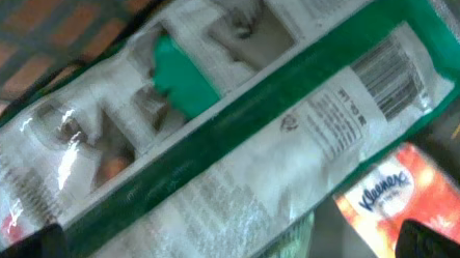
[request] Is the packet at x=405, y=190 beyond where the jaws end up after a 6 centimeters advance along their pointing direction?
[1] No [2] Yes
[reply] [2]
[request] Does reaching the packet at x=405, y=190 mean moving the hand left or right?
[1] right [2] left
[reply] [1]
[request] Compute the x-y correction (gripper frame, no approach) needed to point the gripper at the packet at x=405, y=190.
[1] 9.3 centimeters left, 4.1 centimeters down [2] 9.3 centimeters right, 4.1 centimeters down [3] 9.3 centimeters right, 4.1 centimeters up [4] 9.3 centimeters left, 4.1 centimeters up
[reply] [2]
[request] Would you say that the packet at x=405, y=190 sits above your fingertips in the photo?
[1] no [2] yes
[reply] [2]
